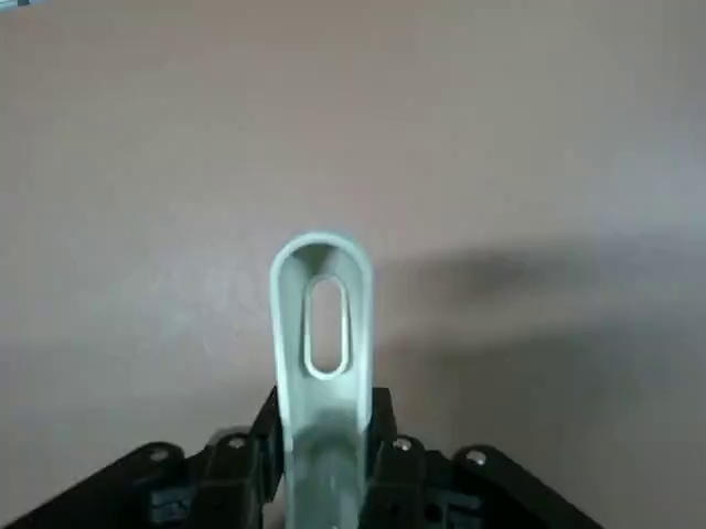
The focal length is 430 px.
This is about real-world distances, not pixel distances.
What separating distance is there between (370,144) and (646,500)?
10.96 inches

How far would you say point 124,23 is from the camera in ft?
0.96

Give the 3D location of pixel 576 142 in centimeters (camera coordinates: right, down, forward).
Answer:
(14.1, -8.2, 27.0)

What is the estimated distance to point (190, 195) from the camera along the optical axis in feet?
0.93

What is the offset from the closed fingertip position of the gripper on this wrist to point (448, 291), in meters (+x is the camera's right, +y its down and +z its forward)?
(0.067, -0.037, 0.115)

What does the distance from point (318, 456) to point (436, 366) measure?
145 millimetres

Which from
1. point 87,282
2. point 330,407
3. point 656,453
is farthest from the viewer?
point 87,282

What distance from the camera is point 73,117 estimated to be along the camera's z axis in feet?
0.96

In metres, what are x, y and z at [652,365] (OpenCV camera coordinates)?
(0.183, 0.058, 0.261)

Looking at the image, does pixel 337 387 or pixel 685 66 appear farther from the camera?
pixel 685 66

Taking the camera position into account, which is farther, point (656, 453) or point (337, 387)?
point (656, 453)

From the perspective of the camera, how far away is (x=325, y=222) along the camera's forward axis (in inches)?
10.93

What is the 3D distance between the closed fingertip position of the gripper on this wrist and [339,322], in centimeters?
11.8

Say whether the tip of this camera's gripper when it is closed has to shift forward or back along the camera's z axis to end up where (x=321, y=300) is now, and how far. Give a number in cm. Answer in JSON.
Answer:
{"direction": "forward", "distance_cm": 11.9}

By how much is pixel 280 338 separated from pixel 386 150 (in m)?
0.18

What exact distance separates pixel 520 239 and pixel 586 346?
0.08 metres

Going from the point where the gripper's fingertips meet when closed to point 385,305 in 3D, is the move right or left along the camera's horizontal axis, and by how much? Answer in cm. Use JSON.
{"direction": "right", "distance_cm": 2.8}

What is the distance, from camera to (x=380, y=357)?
0.892 feet

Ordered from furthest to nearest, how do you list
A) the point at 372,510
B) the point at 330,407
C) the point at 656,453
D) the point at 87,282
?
the point at 87,282
the point at 656,453
the point at 330,407
the point at 372,510

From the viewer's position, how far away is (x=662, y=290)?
0.26 meters

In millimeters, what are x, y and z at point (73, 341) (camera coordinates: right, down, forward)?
(-188, 47, 283)

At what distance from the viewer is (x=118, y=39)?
0.29 meters

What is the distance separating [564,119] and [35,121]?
35.5 cm

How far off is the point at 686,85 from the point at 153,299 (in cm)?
36.8

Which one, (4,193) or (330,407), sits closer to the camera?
(330,407)

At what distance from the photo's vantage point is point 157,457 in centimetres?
10.1

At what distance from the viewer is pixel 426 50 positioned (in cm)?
28.0
